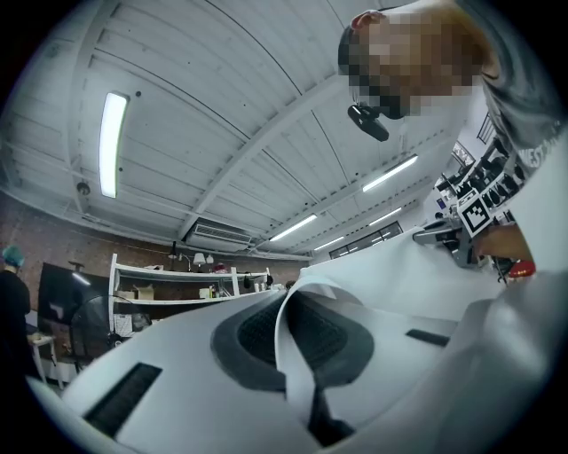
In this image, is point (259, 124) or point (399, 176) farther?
point (399, 176)

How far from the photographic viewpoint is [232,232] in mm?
2684

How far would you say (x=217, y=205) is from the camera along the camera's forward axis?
2.15m

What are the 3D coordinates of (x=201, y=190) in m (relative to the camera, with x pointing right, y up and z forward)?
(-1.256, 0.555, 1.769)

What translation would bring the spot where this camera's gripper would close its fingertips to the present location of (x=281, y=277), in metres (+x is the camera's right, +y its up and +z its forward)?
(-0.164, -1.733, 4.425)

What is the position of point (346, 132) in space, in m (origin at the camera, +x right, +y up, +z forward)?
(0.819, 1.292, 1.508)

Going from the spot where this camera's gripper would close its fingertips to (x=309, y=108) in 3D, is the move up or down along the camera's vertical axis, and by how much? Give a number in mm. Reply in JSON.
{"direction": "up", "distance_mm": 1158}

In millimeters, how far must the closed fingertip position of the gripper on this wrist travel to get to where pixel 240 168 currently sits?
1597

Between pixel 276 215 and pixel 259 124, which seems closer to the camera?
pixel 259 124

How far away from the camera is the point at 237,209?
7.884 feet

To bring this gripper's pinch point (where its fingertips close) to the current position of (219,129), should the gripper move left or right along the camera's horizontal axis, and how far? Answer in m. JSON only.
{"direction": "left", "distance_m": 0.707}

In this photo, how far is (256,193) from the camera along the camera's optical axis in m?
2.19

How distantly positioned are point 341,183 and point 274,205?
1.39 metres

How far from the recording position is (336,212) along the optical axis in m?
3.56

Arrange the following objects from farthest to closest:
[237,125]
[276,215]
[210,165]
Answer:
1. [276,215]
2. [210,165]
3. [237,125]

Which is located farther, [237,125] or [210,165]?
[210,165]

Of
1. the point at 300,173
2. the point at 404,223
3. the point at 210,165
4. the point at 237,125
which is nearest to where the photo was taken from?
the point at 237,125

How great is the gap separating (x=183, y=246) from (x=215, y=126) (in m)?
2.38

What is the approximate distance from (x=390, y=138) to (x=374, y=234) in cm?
438.8

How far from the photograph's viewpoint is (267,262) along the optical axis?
4.36 metres

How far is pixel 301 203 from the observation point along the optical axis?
2.77 meters

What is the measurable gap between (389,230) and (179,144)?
6715 millimetres

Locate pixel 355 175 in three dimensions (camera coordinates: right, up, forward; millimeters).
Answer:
(1340, 1015, 2334)

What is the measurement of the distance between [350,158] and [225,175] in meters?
1.91

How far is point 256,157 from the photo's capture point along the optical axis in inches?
62.42

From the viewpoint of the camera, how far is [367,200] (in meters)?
3.42

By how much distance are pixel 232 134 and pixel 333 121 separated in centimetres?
120.1
